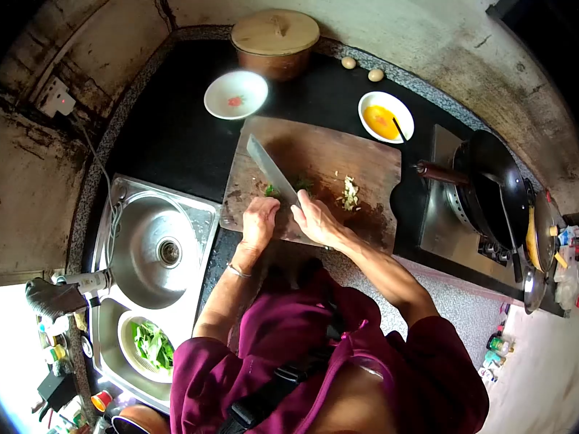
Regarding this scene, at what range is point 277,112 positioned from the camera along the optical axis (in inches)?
22.36

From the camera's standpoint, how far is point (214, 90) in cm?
54.0

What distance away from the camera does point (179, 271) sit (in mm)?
679

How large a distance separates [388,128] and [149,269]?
91.8 centimetres

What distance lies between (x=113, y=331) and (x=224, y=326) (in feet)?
2.04

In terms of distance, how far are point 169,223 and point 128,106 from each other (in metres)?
0.46

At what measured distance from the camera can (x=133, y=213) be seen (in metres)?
0.66

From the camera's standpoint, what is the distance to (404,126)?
54.4 cm

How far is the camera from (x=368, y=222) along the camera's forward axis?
0.51 metres

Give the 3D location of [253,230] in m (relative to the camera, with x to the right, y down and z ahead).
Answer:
(-0.072, 0.026, 0.439)

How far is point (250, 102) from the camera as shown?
1.815 feet

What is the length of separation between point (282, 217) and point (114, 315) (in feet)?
2.44

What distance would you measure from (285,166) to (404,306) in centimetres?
39.8

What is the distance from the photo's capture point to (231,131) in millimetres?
668

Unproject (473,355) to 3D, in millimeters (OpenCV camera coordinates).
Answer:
(1816, 1322, 1263)

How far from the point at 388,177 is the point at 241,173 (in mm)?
365

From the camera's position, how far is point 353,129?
2.053 ft

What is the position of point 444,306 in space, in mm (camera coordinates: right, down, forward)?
(1229, 684, 1324)
